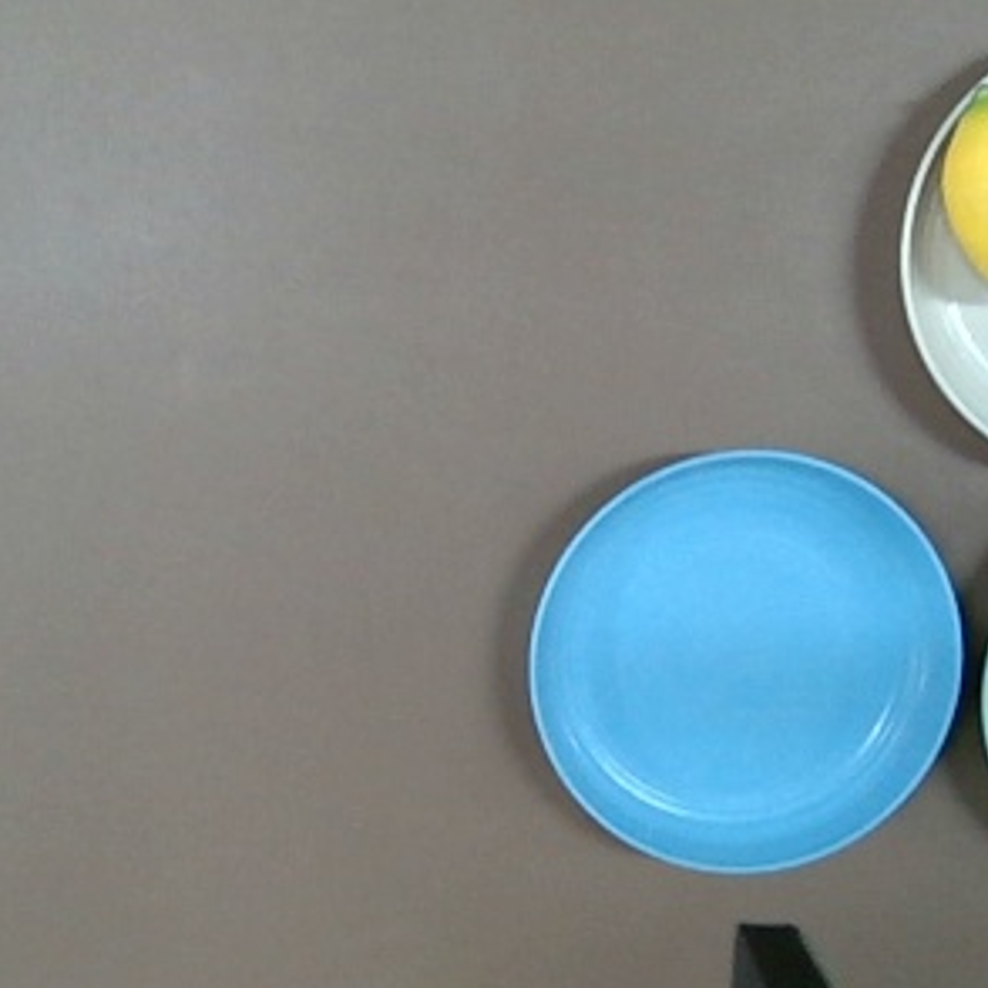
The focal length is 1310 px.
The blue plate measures 194 millimeters across.
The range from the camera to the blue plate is 607 millimeters.
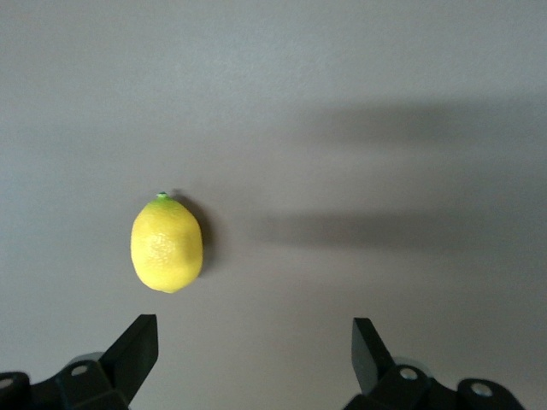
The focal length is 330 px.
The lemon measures 74 millimeters across.
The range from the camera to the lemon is 281 millimeters.
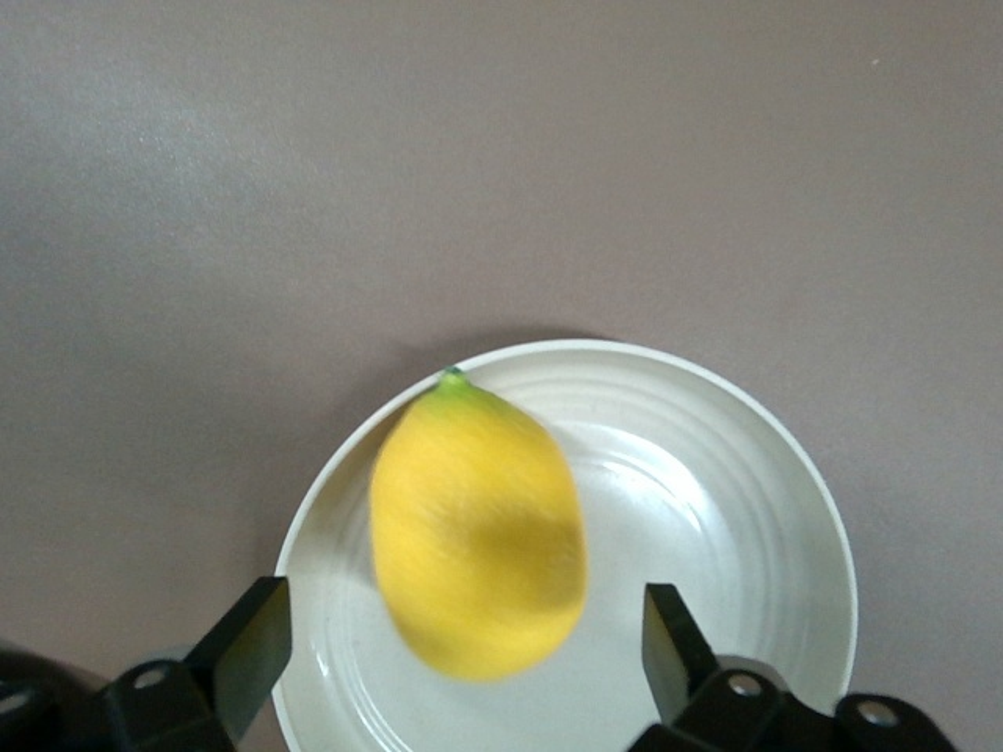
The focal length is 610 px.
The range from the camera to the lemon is 156 millimeters.
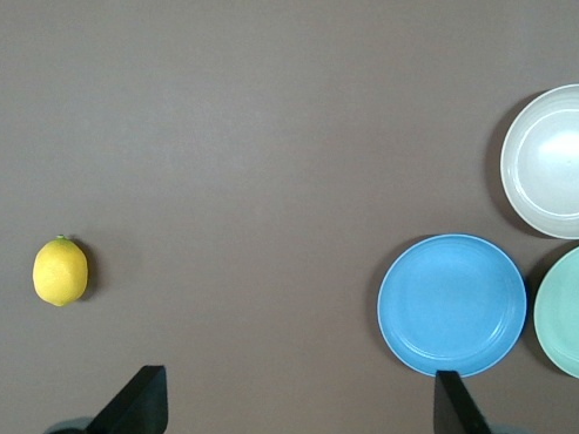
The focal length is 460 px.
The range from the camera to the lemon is 575 millimeters.
